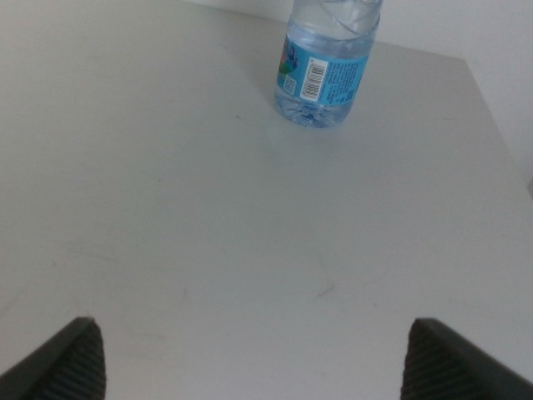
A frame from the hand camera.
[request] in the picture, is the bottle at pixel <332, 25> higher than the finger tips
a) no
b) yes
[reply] b) yes
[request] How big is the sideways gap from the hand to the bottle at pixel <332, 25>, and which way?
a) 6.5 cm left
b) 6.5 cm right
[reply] b) 6.5 cm right
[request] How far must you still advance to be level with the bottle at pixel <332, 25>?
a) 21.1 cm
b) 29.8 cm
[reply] b) 29.8 cm
